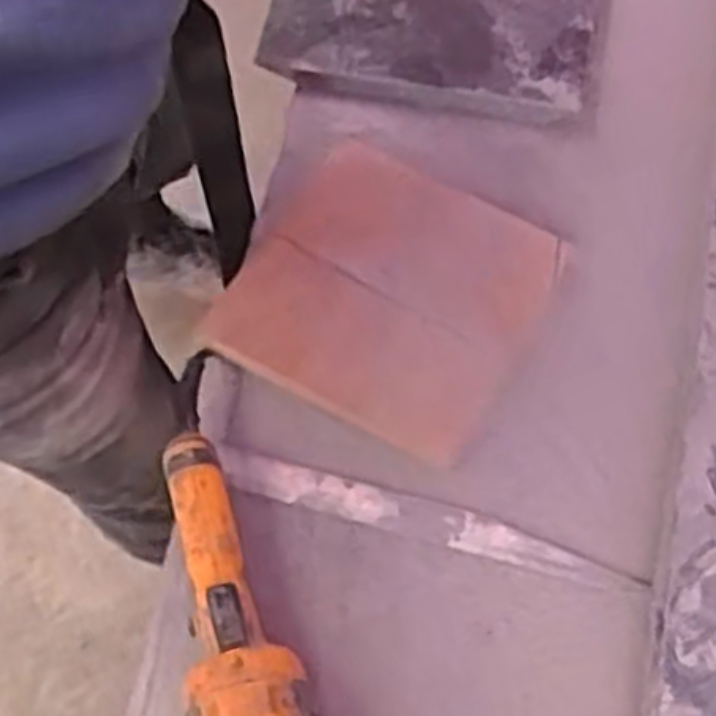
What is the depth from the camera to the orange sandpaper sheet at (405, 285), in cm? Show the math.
Edges: (259, 233), (520, 362)
Physical size across the line of sight: about 17.8 cm
Size in pixels = sqrt((520 - 259)^2 + (362 - 233)^2) = 291 px
Focal length: about 1080 px
Distance = focal length * physical size / size in pixels = 1080 * 17.8 / 291 = 66.1 cm
